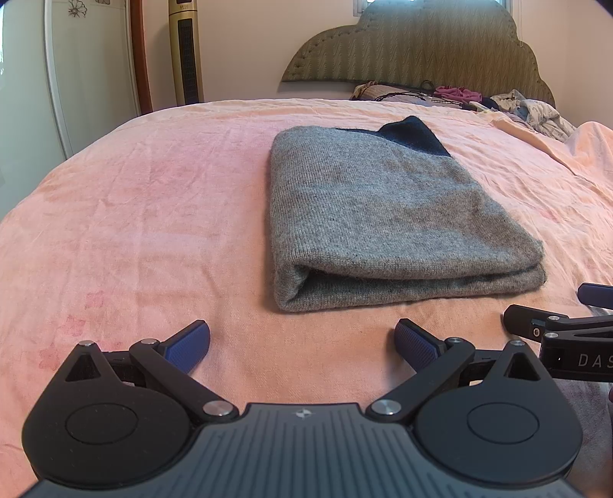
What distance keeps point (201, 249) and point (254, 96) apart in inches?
53.70

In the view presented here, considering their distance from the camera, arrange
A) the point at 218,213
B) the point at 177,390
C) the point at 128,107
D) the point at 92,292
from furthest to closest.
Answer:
the point at 128,107
the point at 218,213
the point at 92,292
the point at 177,390

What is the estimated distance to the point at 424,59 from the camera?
46.46 inches

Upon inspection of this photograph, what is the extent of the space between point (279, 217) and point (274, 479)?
0.146 metres

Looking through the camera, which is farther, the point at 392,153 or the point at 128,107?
the point at 128,107

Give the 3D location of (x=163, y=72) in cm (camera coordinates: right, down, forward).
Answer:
(-71.5, -93.3, 112.0)

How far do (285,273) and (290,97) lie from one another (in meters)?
1.432

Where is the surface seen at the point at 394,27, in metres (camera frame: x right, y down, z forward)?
(0.467, -1.162, 1.065)

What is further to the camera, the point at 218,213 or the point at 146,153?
the point at 146,153

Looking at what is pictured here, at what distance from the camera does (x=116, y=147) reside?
15.76 inches

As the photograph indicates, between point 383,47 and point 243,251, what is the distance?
1.492 meters

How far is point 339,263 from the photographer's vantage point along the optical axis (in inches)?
5.38

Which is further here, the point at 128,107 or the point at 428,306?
the point at 128,107

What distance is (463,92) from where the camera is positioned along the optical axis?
1.231m

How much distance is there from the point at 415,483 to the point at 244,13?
156.4 cm

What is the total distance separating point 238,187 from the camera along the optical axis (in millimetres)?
262

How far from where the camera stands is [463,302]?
15.4cm

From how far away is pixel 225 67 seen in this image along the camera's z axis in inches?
45.64

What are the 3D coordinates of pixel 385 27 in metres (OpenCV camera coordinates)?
(0.417, -1.152, 1.067)

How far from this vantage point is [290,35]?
1.095m

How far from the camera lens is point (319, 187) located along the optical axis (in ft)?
0.621

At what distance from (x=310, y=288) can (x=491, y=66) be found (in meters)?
1.935

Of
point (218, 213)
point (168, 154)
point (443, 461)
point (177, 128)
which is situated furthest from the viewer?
point (177, 128)
